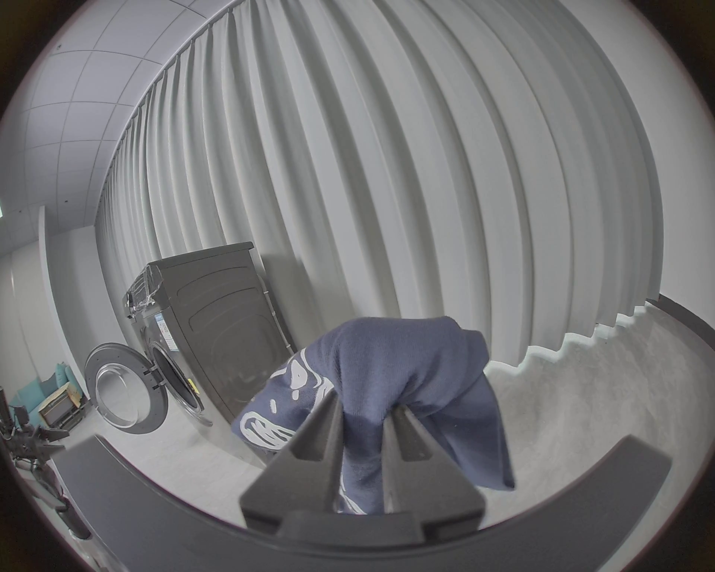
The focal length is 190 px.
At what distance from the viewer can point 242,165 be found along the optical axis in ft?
2.390

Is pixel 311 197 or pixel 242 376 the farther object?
pixel 311 197

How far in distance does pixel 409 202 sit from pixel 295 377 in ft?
2.276

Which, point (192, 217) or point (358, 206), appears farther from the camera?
point (192, 217)

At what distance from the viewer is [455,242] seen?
0.662 meters

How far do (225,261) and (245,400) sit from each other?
1.535ft

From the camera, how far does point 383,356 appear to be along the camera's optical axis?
0.075m

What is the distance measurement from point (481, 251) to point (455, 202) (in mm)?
215

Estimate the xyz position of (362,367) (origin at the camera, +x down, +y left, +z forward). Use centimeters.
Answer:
(3.3, -0.2, 7.4)

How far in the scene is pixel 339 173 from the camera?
0.655 m

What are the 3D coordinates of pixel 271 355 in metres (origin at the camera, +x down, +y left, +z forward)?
(0.274, 0.337, 0.691)

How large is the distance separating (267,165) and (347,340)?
102.4 cm

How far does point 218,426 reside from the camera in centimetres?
48.3

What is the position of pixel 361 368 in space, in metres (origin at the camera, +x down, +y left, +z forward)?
(0.033, -0.001, 0.074)

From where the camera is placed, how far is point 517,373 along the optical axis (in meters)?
0.681

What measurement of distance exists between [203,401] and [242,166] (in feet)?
3.148

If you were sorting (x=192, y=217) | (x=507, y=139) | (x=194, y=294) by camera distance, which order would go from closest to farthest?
(x=194, y=294) < (x=507, y=139) < (x=192, y=217)

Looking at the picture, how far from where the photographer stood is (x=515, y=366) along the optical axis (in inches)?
27.68

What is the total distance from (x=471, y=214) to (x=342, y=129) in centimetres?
58.7

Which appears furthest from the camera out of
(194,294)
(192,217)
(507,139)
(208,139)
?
(192,217)

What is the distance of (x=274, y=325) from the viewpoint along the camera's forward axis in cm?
75.0

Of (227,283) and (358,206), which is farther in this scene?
(358,206)

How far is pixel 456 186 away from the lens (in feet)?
1.931
